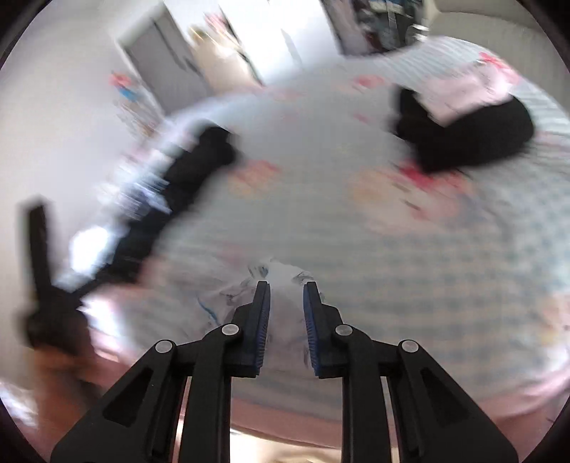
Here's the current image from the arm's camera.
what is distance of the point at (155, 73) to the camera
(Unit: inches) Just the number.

76.2

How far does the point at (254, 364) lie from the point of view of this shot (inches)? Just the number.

2.5

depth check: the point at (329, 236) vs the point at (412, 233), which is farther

point at (329, 236)

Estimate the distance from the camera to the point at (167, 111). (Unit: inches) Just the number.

95.7

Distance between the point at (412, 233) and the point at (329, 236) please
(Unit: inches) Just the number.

4.5

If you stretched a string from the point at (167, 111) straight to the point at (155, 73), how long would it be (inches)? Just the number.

24.6

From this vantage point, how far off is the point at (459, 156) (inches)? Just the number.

10.1

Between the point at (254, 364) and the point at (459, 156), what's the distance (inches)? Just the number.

15.4

